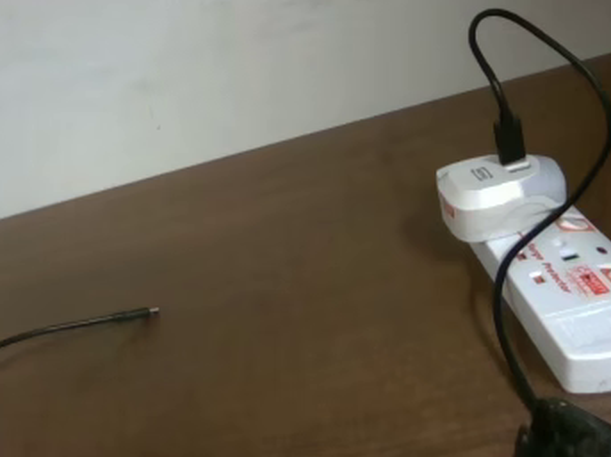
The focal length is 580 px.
The spot at (x=29, y=27) is at a depth of 526 mm.
The camera is separated from the spot at (x=16, y=169) by 598 mm.
From the lens, the spot at (x=301, y=258) is about 434 mm away.
The front-to-back separation from the spot at (x=273, y=242) back to the spot at (x=366, y=168) is 73 mm.
The z-distance from the camera to the spot at (x=186, y=52) is 557 mm.
Along the camera's viewing axis, the spot at (x=462, y=95) is 617 mm out.
Measured point to point, the spot at (x=29, y=27) and the spot at (x=273, y=242) are 321 mm apart.
